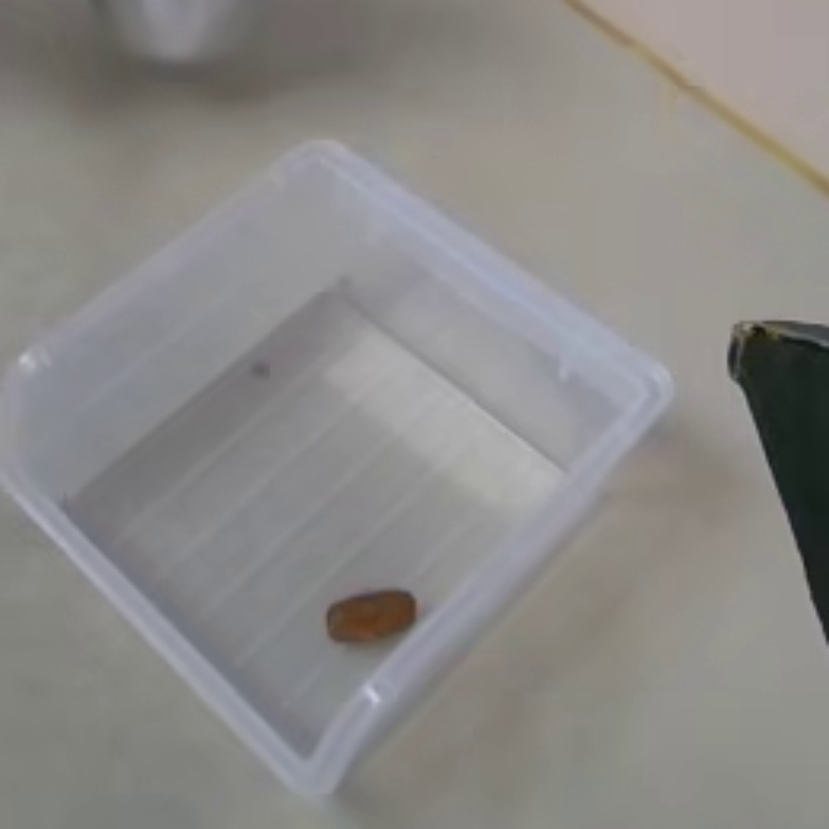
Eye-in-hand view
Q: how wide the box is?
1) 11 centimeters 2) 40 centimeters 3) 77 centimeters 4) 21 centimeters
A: 1)
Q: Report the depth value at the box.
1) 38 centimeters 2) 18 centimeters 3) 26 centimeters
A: 3)
